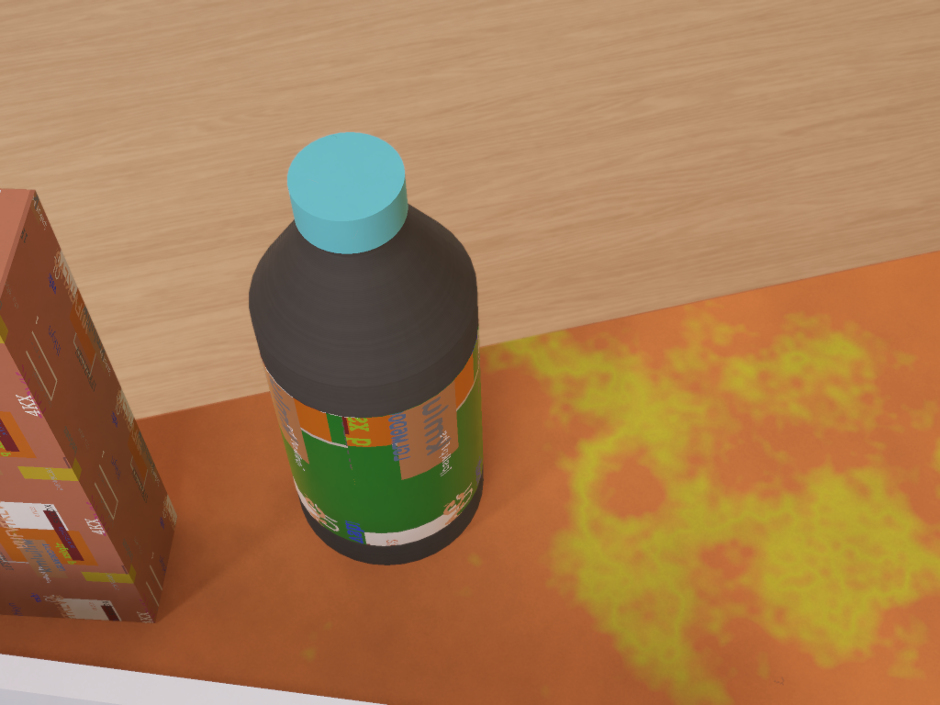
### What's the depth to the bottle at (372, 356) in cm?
Looks like 36.7 cm.

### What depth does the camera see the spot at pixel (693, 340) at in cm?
51.2 cm or so.

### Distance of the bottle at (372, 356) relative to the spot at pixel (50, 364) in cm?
Looks like 8.3 cm.

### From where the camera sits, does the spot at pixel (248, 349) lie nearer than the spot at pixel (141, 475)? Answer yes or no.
no

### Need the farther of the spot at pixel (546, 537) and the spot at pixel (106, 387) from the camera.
The spot at pixel (546, 537) sits farther back.

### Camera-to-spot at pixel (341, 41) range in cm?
151.4 cm or so.

